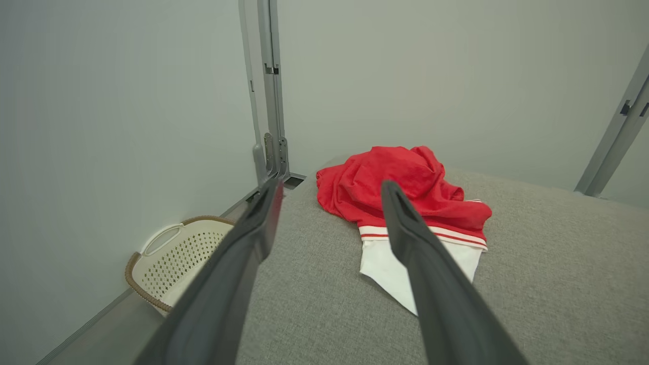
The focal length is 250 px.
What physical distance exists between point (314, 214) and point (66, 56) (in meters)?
0.439

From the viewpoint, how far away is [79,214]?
0.400m

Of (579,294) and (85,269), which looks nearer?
(579,294)

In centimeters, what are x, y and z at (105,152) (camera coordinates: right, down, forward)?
(-38.8, -4.2, 42.7)

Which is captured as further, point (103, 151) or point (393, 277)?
point (103, 151)

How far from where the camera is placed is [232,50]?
63.6 centimetres

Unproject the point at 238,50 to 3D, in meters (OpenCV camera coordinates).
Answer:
(-0.227, -0.333, 0.651)

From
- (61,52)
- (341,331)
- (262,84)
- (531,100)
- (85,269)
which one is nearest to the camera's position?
(341,331)

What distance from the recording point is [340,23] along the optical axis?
1.870 ft

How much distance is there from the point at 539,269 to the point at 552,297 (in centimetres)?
3.3

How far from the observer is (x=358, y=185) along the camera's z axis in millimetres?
321

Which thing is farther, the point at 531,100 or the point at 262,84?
the point at 262,84

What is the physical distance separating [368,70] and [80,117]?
57.7 centimetres

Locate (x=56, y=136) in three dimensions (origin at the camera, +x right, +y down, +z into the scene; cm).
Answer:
(-40.8, -6.0, 35.7)

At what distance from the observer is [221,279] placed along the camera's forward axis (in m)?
0.066

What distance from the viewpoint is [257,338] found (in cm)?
19.7

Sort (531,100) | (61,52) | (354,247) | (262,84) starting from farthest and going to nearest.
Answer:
1. (262,84)
2. (531,100)
3. (61,52)
4. (354,247)

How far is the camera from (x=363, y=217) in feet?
0.985

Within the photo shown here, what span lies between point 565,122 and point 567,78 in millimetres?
103

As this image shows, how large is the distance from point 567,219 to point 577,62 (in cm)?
41.7

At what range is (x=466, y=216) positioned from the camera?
27.7 cm

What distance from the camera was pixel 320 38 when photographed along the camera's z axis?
0.598m

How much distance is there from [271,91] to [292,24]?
18.0cm
